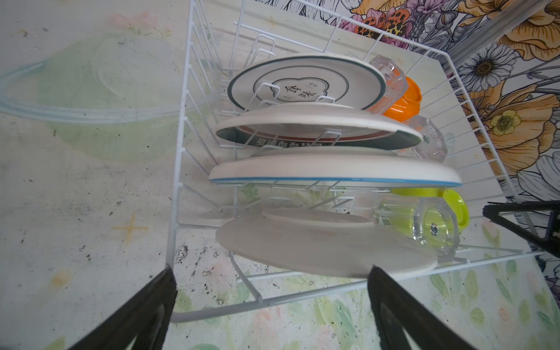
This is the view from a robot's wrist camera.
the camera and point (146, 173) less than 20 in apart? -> yes
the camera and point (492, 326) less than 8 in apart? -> no
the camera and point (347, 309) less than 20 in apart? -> yes
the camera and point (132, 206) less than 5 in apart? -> no
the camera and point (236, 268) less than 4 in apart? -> no
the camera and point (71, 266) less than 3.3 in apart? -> no
